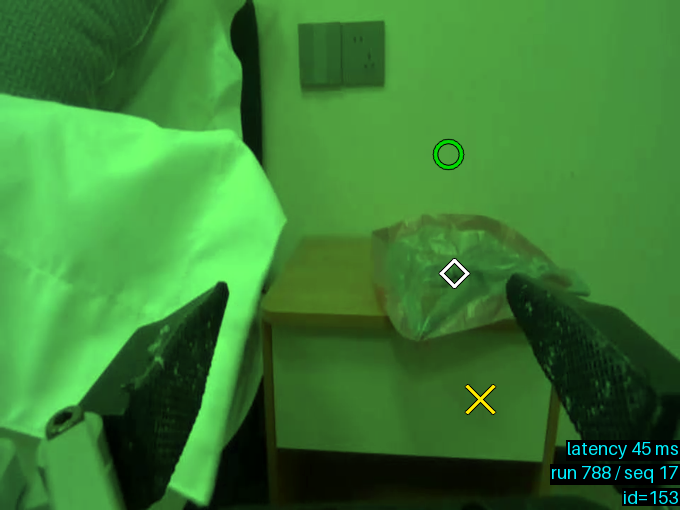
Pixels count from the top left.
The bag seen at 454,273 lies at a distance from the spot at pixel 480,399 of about 13.4 centimetres.
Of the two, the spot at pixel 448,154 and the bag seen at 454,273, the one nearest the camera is the bag seen at 454,273.
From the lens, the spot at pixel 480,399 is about 47.0 centimetres away.
